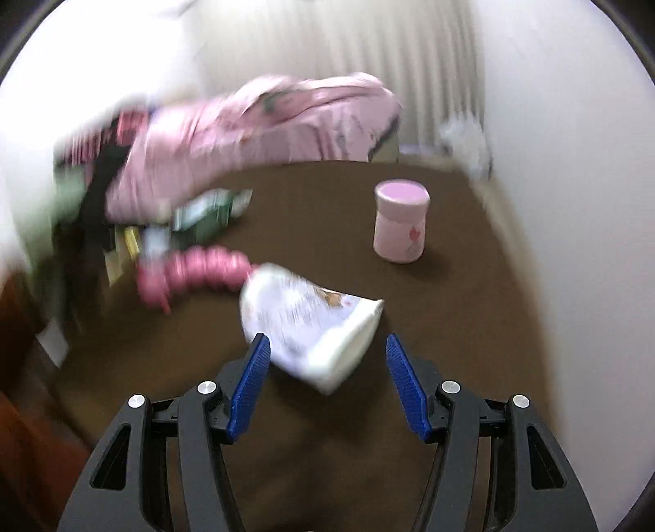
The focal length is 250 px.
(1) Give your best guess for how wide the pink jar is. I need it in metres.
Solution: About 0.049 m.
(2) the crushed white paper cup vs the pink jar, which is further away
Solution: The pink jar.
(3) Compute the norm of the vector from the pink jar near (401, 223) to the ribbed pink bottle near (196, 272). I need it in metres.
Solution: About 0.207 m.
